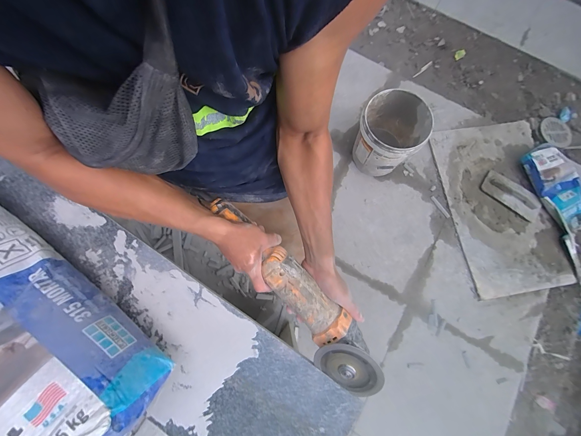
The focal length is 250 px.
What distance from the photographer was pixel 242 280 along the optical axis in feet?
3.853

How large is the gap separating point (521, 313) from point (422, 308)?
1.433 feet

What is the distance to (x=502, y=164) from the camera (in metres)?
1.270

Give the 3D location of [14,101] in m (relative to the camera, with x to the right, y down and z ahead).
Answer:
(-0.246, -0.104, 0.221)

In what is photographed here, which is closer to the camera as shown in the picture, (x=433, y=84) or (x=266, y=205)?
(x=266, y=205)

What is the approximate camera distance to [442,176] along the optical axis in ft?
4.228

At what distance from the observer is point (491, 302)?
1.133 m

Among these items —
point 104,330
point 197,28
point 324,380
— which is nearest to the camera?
point 197,28

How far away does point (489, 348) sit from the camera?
1088mm

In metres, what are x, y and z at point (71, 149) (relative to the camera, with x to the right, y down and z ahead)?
(-0.231, -0.072, 0.261)

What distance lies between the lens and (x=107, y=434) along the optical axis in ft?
0.896

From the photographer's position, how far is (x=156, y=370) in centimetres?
34.3

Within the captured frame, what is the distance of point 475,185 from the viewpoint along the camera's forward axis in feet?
4.121

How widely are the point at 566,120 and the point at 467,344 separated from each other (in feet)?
4.408

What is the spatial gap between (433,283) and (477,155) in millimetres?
728

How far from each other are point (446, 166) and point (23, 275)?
1559 millimetres

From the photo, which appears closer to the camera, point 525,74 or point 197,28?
point 197,28

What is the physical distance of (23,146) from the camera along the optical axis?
0.247 meters

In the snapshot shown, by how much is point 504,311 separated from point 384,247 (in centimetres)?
58.8

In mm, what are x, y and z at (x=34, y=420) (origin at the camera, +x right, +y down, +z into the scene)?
(-274, 217, 264)

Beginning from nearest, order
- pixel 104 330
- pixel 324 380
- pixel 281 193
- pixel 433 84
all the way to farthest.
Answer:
pixel 104 330 < pixel 324 380 < pixel 281 193 < pixel 433 84

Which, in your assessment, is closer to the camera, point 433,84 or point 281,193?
point 281,193

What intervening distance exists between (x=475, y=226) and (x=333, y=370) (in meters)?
1.184
